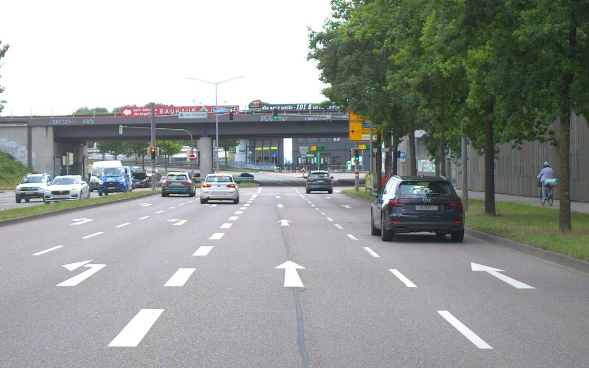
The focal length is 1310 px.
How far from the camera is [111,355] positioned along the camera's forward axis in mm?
10700

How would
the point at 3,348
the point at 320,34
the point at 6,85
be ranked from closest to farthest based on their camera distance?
the point at 3,348
the point at 320,34
the point at 6,85

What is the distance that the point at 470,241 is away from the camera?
1084 inches

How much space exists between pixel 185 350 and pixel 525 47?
19238mm

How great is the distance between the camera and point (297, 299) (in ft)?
50.6

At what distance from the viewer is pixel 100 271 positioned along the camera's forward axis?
19173 mm

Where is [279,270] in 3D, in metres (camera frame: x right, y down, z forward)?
(-0.22, 1.28, 19.61)

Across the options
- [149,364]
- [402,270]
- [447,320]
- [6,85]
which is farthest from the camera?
[6,85]

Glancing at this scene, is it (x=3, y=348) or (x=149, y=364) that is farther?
(x=3, y=348)

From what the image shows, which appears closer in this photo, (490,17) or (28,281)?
(28,281)

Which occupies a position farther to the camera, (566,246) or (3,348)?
(566,246)

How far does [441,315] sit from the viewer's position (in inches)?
548

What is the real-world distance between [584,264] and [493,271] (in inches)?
76.9

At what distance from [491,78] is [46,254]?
1332 centimetres

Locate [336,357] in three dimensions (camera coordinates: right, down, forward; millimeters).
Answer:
(342, 1415, 10785)

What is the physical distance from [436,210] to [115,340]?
1631cm

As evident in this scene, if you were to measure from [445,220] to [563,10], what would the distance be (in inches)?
191

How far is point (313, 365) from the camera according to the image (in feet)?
33.7

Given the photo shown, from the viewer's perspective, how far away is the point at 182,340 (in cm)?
1169

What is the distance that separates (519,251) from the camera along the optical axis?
2526 cm

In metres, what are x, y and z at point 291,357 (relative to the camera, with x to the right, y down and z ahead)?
(-0.03, 1.41, 10.68)

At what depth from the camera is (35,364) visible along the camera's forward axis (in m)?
10.2

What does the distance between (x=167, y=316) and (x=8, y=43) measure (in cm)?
6657
